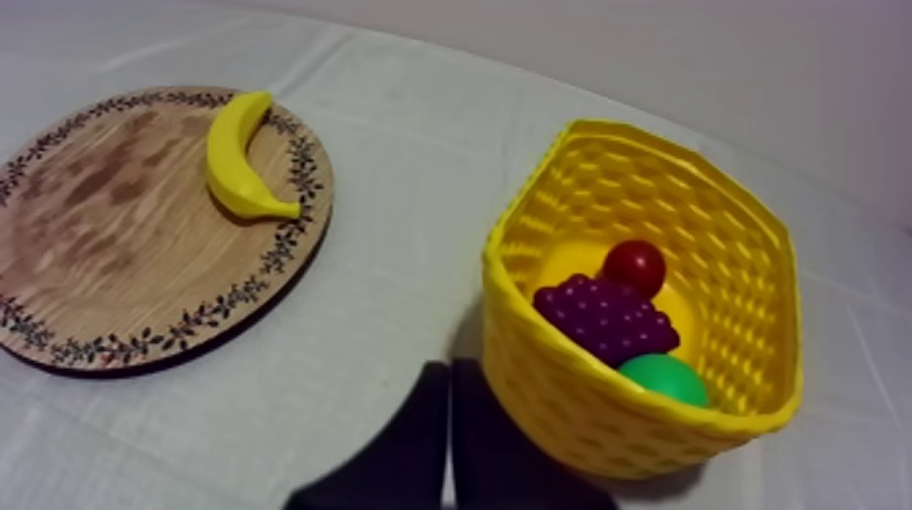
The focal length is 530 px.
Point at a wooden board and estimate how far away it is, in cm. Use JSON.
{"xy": [107, 231], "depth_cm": 30.9}
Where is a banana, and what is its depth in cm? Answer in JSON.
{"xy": [242, 153], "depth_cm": 35.3}
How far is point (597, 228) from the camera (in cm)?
39.9
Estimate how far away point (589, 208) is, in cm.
38.7
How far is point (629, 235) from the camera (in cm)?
39.8
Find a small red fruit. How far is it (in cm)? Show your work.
Position in the image: (634, 267)
Endpoints: (609, 251), (664, 278)
Span in pixels = √((664 - 609)² + (278 - 251)²) = 61 px
Real span ≈ 4.4 cm
Distance from the camera = focal length · real span / span in pixels = 530 · 4.4 / 61 = 38.2 cm
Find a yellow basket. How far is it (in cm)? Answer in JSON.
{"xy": [570, 395], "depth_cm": 22.2}
